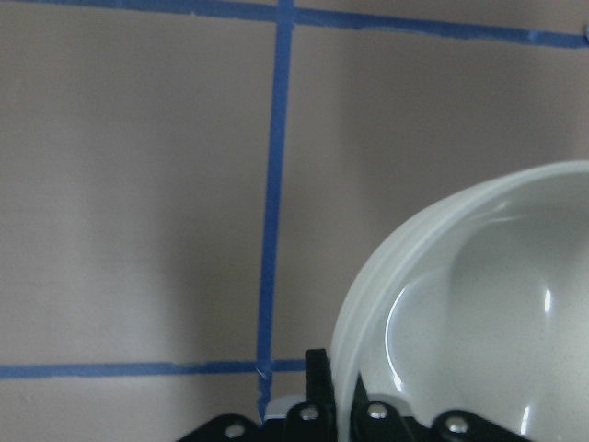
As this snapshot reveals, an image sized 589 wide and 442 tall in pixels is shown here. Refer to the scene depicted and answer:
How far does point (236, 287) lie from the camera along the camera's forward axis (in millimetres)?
290

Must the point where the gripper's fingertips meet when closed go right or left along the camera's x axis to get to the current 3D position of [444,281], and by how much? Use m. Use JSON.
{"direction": "right", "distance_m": 0.058}

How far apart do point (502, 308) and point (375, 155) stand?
0.128 meters

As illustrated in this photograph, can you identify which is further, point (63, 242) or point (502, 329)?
point (63, 242)

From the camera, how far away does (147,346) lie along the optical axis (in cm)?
29.0

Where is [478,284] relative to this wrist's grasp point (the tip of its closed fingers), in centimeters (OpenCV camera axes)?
(7.4, -2.8, 4.2)

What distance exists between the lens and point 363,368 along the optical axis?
0.195 meters

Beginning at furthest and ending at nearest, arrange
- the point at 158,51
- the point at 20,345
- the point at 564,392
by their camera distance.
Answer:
the point at 20,345, the point at 158,51, the point at 564,392

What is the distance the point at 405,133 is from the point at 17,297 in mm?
274

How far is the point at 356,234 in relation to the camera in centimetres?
29.4

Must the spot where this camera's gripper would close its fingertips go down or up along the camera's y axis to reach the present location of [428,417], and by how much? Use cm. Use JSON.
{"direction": "down", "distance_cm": 3.5}

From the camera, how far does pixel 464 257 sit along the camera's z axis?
20.1 cm

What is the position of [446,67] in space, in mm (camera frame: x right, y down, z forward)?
(99, -102, 281)

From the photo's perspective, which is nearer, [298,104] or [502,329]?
[502,329]

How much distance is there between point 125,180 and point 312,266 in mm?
134

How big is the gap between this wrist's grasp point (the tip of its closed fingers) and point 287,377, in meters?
0.158

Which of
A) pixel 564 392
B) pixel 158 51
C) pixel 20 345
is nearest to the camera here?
pixel 564 392

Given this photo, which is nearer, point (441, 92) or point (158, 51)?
point (158, 51)

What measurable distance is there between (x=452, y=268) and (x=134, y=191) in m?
0.193

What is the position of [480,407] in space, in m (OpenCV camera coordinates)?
(0.089, 0.089, 0.206)

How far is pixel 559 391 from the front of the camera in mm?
192

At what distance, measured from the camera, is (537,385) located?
7.73 inches

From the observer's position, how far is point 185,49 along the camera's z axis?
0.845ft

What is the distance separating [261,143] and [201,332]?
13.5cm

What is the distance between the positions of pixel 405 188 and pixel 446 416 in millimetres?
203

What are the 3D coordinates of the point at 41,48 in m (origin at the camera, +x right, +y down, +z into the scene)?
(-0.148, -0.101, 0.246)

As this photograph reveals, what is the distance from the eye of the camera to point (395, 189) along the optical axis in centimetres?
29.2
